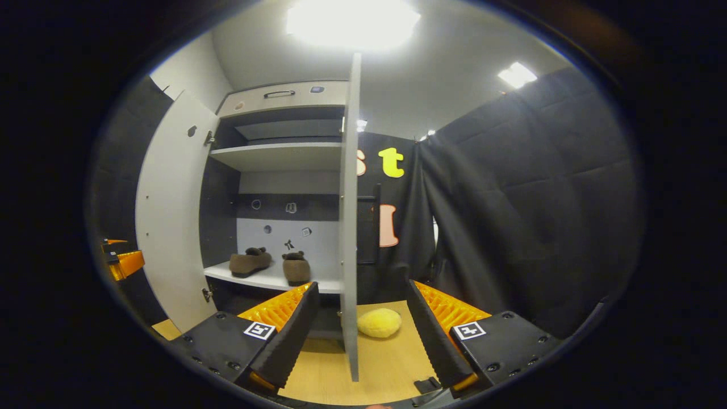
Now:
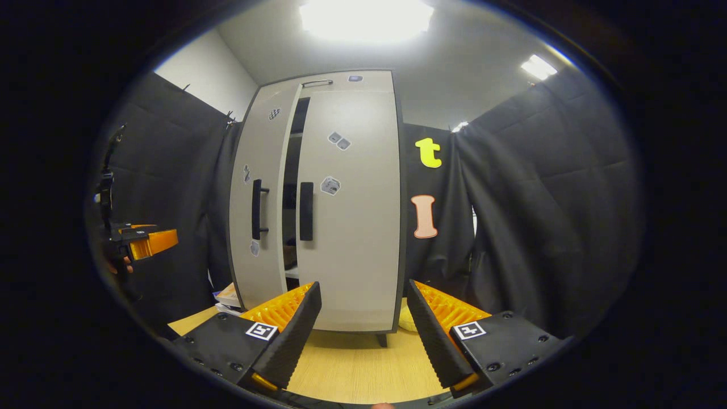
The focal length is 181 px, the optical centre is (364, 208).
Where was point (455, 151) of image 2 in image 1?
[418, 161]
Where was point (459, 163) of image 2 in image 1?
[421, 173]
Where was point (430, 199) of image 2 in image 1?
[391, 208]
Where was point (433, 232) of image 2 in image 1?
[394, 240]
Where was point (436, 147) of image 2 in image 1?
[399, 157]
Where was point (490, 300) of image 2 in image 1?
hidden
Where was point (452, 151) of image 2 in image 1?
[416, 161]
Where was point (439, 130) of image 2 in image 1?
[404, 139]
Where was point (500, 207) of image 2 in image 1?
[460, 215]
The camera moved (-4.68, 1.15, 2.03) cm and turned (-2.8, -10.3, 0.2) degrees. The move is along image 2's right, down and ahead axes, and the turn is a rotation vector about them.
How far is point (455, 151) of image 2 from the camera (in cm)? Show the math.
Same point in image 1: (418, 161)
Lens distortion: too large to triangulate
Depth ≈ 128.2 cm
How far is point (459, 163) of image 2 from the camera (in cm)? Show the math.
Same point in image 1: (421, 173)
Lens distortion: too large to triangulate
Depth ≈ 124.9 cm
